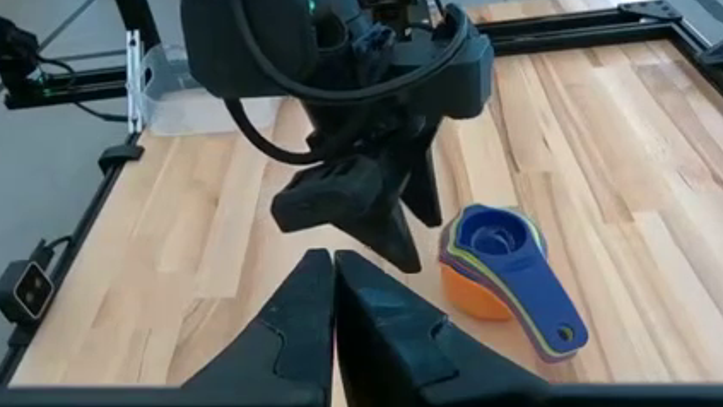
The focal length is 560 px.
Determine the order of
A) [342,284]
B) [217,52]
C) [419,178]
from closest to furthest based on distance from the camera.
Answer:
1. [342,284]
2. [217,52]
3. [419,178]

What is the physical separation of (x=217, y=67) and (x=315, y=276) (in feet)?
0.589

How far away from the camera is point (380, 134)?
318 millimetres

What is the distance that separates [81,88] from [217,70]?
746mm

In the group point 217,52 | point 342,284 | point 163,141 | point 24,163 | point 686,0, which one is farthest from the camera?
point 686,0

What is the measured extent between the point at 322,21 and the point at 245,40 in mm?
42

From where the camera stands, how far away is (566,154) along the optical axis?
63.5 cm

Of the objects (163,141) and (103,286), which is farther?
(163,141)

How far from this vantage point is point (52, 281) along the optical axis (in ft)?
1.776

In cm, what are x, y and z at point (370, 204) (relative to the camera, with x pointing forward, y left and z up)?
(27.4, -0.3, 0.0)

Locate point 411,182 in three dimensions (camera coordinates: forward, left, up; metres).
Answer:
(0.394, -0.033, 0.015)

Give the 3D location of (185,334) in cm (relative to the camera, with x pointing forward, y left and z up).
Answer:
(48.9, 15.9, -11.8)

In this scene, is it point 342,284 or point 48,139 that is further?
point 48,139

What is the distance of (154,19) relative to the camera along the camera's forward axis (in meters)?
0.816

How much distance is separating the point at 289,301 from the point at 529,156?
59.4 cm

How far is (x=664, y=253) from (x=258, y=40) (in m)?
0.432

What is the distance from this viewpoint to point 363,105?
304mm

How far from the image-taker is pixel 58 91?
0.854m

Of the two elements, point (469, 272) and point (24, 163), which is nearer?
point (469, 272)

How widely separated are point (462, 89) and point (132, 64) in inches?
23.98

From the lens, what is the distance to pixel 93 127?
245.2cm

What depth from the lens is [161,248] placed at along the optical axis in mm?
574

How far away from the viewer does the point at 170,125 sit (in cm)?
75.2
